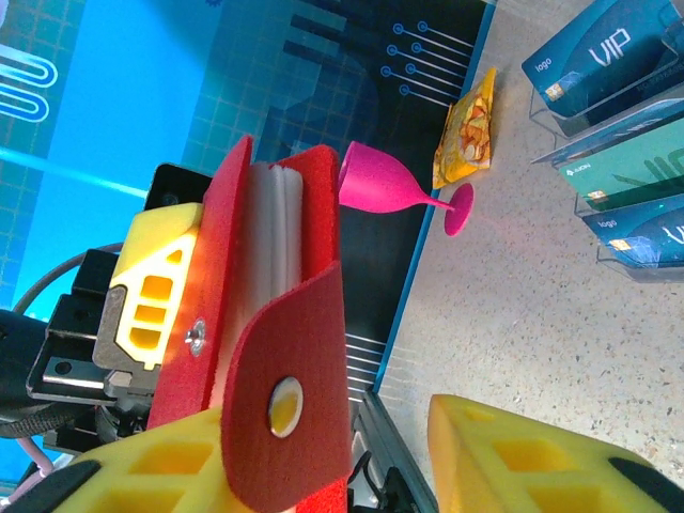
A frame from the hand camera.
The gripper, to aim squarely at the blue VIP card near <611, 48>, must move in the image up.
Relative to my fingers, the blue VIP card near <611, 48> is on my right.
Moving straight along its axis, the tool tip reaches the level of the blue VIP card near <611, 48> after 6.4 inches.
